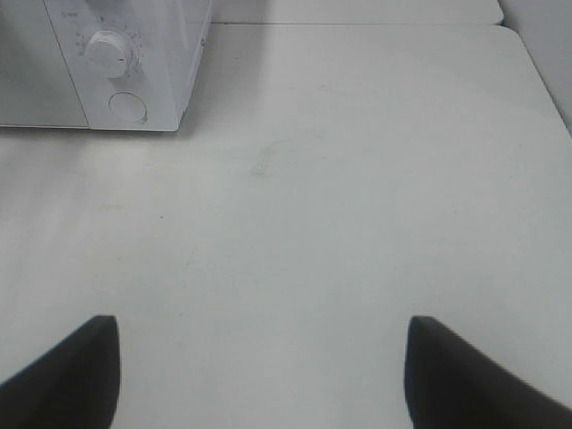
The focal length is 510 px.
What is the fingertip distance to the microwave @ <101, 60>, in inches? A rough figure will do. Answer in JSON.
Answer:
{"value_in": 15}
